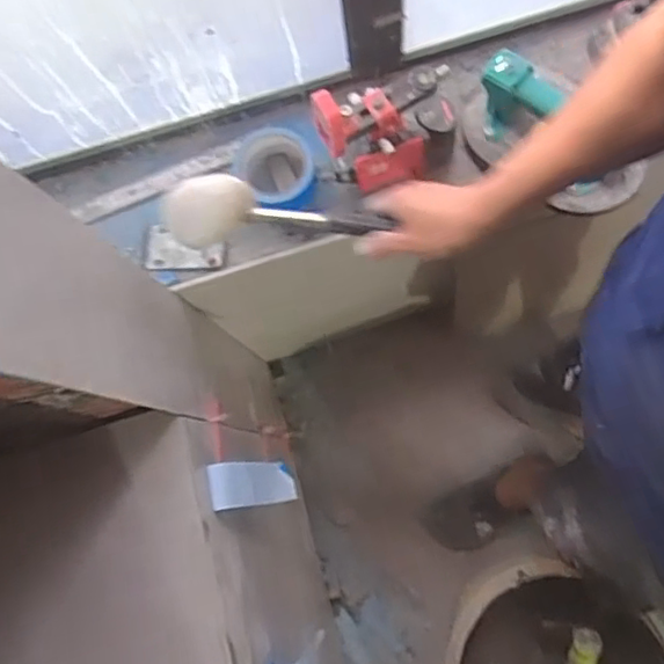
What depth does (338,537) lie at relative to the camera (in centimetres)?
135.5

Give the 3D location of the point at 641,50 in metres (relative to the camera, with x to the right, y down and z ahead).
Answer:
(0.227, -0.206, 0.458)

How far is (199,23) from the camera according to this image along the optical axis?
2.259ft

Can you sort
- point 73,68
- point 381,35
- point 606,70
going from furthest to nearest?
point 381,35 > point 73,68 > point 606,70

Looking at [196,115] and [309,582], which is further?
[309,582]

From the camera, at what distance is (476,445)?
145.1cm

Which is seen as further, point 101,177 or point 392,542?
point 392,542

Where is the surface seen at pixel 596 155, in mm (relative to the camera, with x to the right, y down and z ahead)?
(213, -142, 518)

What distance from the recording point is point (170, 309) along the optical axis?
843 mm

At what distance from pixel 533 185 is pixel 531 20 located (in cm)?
42.9

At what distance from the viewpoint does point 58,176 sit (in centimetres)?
86.9

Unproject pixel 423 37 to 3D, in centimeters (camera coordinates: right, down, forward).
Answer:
(11.4, -36.9, 80.1)

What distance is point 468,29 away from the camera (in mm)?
820

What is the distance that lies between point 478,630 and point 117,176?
816 millimetres

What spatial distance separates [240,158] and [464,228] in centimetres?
38.9

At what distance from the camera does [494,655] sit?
1071mm

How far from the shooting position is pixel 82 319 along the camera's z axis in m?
0.531

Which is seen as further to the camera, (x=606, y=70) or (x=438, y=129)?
(x=438, y=129)

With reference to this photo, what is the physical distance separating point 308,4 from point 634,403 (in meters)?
0.535

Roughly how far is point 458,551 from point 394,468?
19.4cm

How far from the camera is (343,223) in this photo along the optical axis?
66.1cm

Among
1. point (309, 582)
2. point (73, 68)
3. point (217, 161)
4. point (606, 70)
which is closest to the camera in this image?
point (606, 70)

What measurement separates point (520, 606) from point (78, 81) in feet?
3.013
